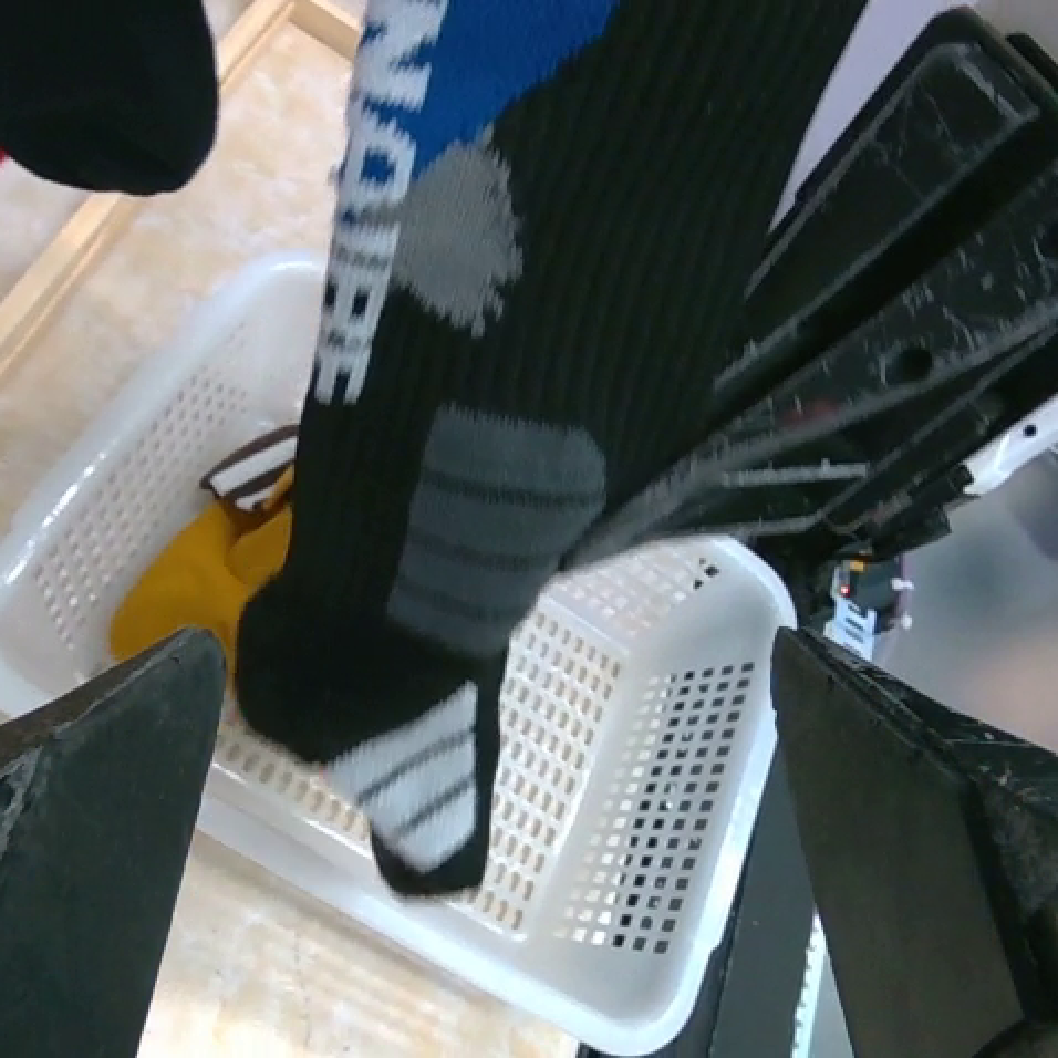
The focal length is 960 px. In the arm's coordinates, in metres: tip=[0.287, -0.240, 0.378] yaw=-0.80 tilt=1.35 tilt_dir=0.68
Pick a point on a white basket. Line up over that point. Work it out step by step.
White basket: at (638, 687)
Spot straight below the gripper: (426, 710)
Error right in the image ≈ 0.237 m
Error up in the image ≈ 0.124 m
Image right, in the arm's axes = (cos(yaw), sin(yaw)) = (cos(-0.80), sin(-0.80)) = (0.697, -0.717)
Image up, in the arm's axes = (-sin(yaw), cos(yaw)) = (0.717, 0.697)
Move = error right · image right + error up · image up = 0.237 · (0.697, -0.717) + 0.124 · (0.717, 0.697) = (0.254, -0.084) m
Goal = tip + move = (0.287, -0.240) + (0.254, -0.084) = (0.541, -0.324) m
Distance to move = √(0.254² + (-0.084)²) = 0.268 m
Lined up to begin with (within 0.02 m)? 0.268 ≥ 0.02, so no
